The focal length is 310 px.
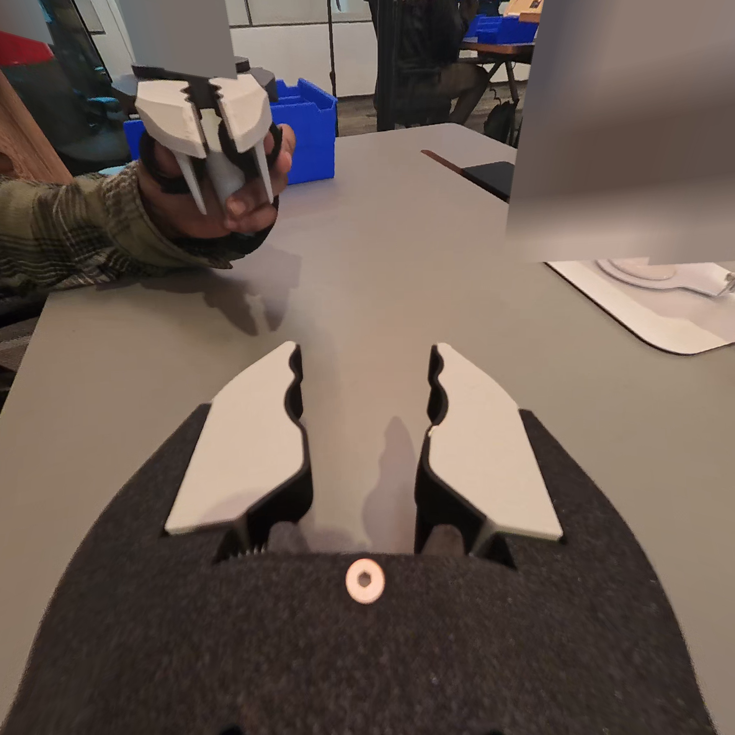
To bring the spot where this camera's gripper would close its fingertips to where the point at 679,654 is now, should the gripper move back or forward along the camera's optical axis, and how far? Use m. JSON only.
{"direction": "back", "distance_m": 0.098}

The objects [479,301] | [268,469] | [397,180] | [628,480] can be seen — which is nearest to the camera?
[268,469]

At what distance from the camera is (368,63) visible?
4180mm

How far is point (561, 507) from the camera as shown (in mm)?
65

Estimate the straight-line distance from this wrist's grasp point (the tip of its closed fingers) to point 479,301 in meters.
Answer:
0.21

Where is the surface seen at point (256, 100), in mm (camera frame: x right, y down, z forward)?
(-58, -139, 161)

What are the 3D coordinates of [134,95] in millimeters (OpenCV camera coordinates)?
(-120, -140, 159)

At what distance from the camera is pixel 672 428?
21.6 centimetres

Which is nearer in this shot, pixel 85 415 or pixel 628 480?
pixel 628 480

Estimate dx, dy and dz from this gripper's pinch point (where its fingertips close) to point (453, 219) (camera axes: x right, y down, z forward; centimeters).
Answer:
(11.8, -19.5, 28.1)

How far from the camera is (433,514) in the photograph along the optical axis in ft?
0.24

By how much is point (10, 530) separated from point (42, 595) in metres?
0.05

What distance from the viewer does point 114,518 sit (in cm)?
6.1

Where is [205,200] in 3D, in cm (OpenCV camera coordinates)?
(-12.8, -13.2, 24.3)

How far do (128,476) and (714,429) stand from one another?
39.7 centimetres

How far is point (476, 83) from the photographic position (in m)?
2.06

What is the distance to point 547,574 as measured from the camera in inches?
2.13

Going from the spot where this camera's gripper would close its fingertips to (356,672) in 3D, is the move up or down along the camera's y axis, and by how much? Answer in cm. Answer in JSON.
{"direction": "down", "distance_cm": 4.9}

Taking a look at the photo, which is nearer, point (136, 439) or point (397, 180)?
point (136, 439)

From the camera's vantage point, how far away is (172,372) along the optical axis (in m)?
0.26

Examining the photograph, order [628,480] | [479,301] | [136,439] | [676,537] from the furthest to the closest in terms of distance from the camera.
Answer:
[479,301], [136,439], [628,480], [676,537]

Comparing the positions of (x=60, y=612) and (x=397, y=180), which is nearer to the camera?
(x=60, y=612)

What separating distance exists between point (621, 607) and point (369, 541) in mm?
143

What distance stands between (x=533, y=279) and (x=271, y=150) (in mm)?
279

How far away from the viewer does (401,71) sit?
1883 mm

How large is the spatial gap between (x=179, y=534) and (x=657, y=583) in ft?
0.28

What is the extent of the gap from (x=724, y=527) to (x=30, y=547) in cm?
39.4
